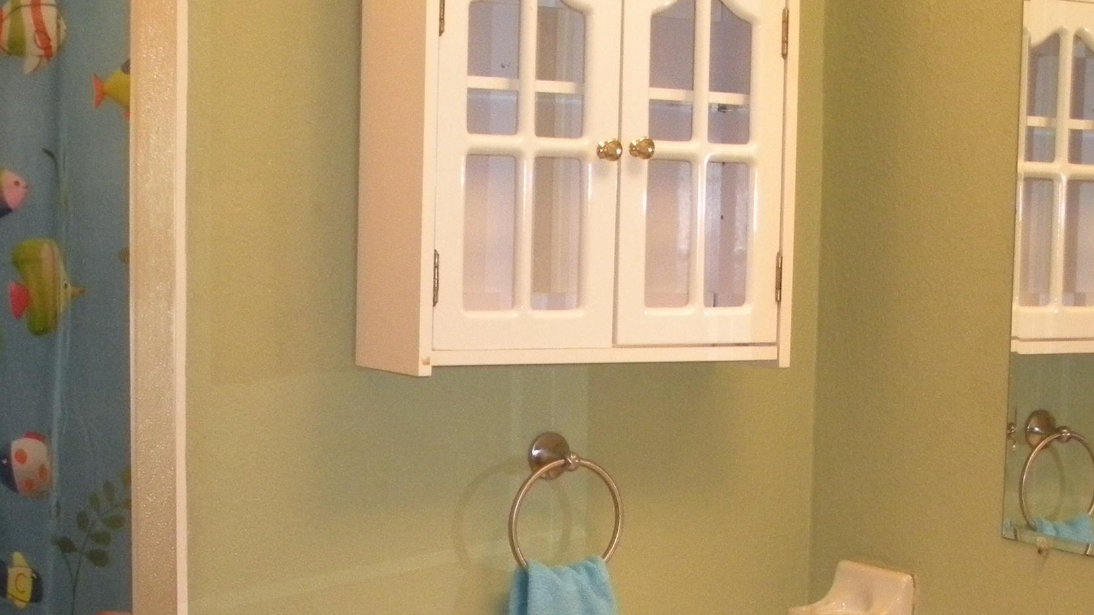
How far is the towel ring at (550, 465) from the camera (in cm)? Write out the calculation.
Edge pixels: (535, 437), (606, 562)
Actual size ≈ 16.7 cm
Size in the image = √((606 - 535)² + (562 - 437)²) = 144 px
Focal length ≈ 2020 px
Distance from the camera = focal length · actual size / size in the image = 2020 · 16.7 / 144 = 234.3 cm
